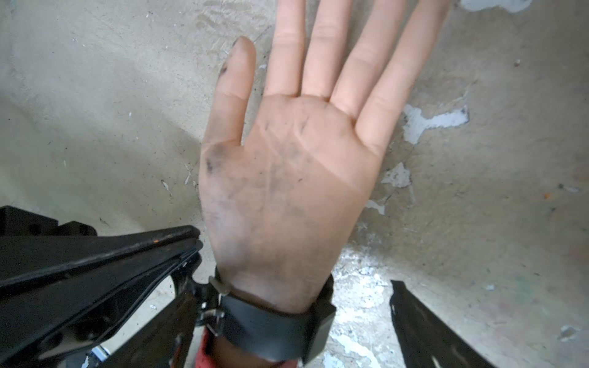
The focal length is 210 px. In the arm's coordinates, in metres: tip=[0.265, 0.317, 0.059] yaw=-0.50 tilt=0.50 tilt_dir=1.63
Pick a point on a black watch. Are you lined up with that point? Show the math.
Black watch: at (279, 336)
Spot straight below the gripper: (294, 301)
Error right in the picture ≈ -0.005 m
Error up in the picture ≈ -0.012 m
Picture right, in the arm's axes = (cos(yaw), sin(yaw)) = (cos(-0.50), sin(-0.50)) = (0.878, -0.479)
Picture up, in the arm's axes = (-sin(yaw), cos(yaw)) = (0.479, 0.878)
Move = error right × picture right + error up × picture up = -0.005 × (0.878, -0.479) + (-0.012) × (0.479, 0.878) = (-0.010, -0.008) m
Goal = tip + move = (0.265, 0.317) + (-0.010, -0.008) = (0.255, 0.309) m
Distance to move = √((-0.010)² + (-0.008)²) = 0.013 m
Lined up (within 0.02 m)? 0.013 < 0.02, so yes
